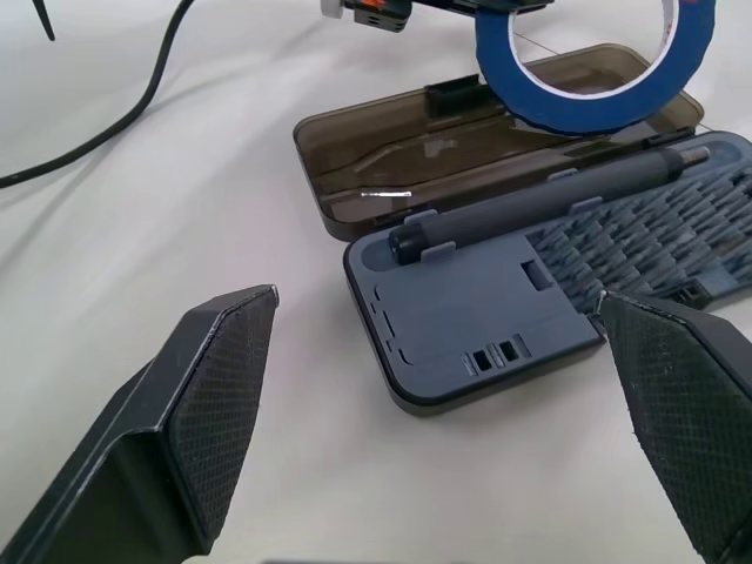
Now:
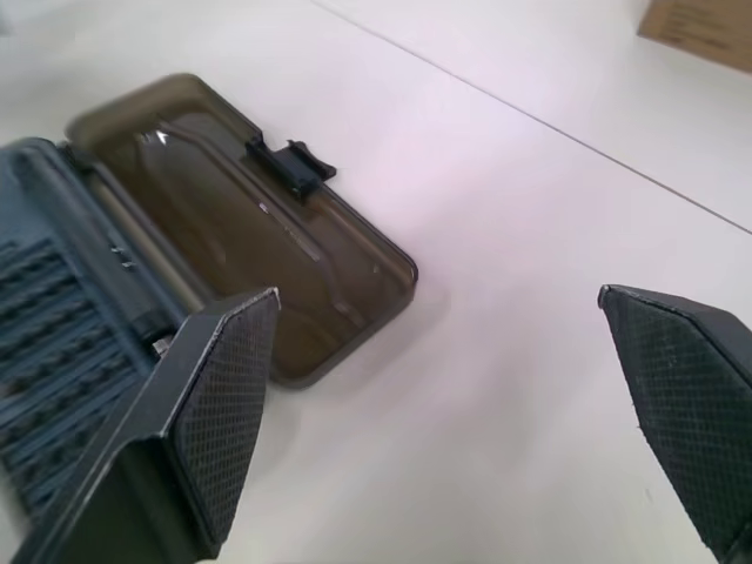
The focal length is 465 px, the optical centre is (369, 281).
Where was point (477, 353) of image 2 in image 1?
hidden
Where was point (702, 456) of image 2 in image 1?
on the gripper
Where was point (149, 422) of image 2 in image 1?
on the gripper
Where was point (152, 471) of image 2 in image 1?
on the gripper
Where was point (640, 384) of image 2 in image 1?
on the gripper
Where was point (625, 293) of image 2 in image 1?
on the gripper
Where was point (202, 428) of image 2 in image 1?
on the gripper
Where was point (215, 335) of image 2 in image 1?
on the gripper
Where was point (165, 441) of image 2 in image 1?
on the gripper
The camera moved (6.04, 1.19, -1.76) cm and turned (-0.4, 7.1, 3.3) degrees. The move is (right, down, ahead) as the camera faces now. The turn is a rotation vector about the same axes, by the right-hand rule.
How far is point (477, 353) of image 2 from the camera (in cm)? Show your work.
Same point in image 1: hidden, so can't triangulate
Depth ≈ 20.1 cm
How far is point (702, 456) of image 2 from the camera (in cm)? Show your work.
Same point in image 1: it moves with the camera, so can't triangulate
Depth ≈ 7.0 cm
